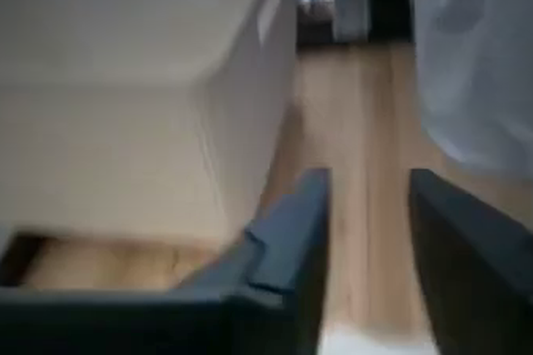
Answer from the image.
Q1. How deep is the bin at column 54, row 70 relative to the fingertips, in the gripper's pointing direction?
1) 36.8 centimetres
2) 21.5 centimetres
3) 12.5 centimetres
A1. 2

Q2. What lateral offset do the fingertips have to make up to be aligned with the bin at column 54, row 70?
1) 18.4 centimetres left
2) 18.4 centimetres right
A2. 1

